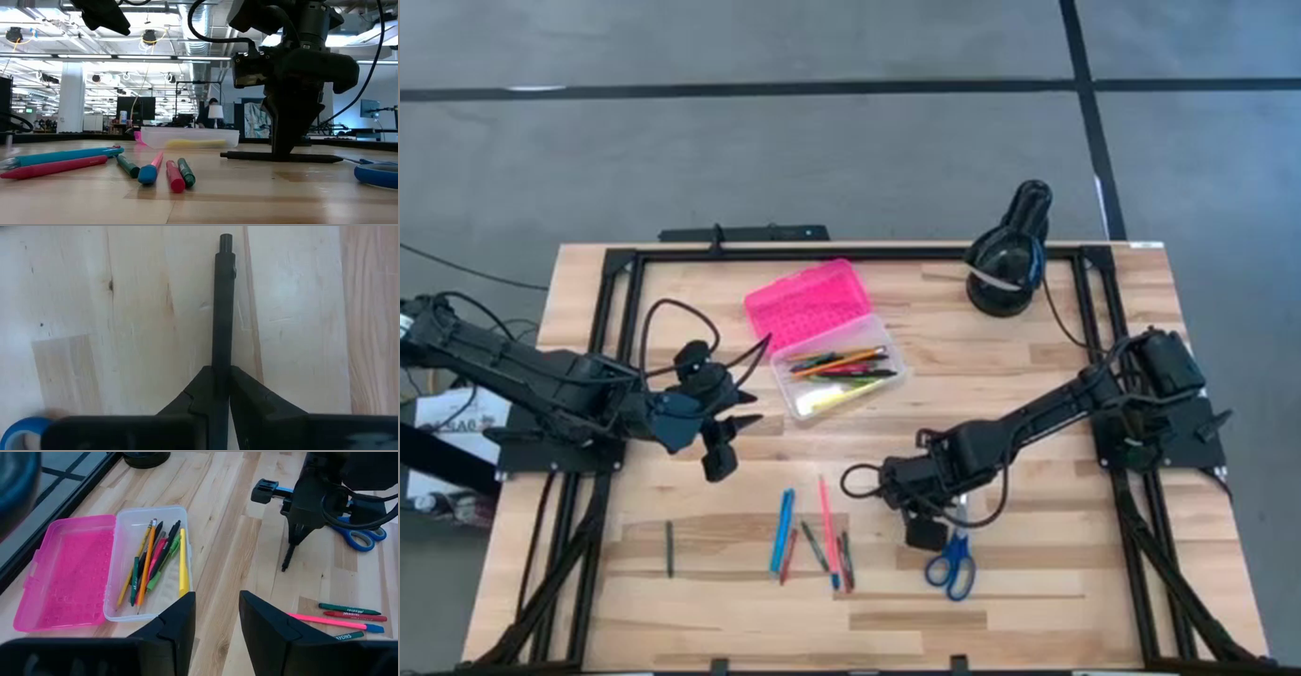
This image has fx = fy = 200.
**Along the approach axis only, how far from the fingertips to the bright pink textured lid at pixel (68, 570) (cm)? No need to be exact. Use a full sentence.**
The fingertips would draw even with the bright pink textured lid at pixel (68, 570) after a forward move of 24 cm.

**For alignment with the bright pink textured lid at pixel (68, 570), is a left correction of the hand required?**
yes

